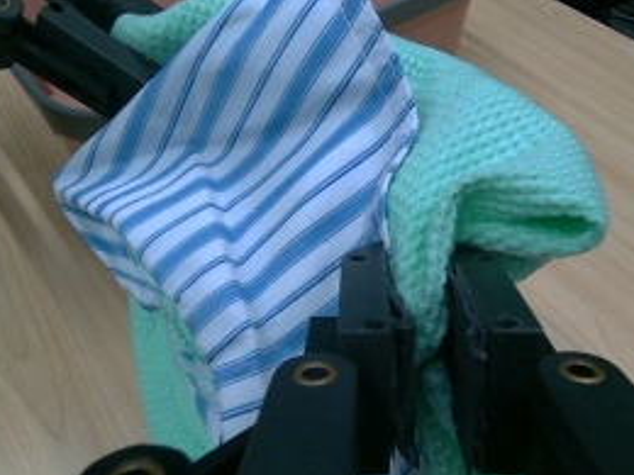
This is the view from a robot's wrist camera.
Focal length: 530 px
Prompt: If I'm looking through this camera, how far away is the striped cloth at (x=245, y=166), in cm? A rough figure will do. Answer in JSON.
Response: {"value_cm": 13}

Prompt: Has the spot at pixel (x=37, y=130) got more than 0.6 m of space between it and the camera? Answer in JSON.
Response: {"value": false}

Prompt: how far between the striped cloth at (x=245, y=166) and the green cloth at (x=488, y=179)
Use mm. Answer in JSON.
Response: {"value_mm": 63}

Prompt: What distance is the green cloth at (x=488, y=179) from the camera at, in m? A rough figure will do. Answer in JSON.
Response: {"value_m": 0.09}

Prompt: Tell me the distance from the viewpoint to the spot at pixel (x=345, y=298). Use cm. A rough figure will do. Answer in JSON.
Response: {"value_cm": 8}

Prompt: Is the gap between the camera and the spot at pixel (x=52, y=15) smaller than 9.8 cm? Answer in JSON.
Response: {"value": false}

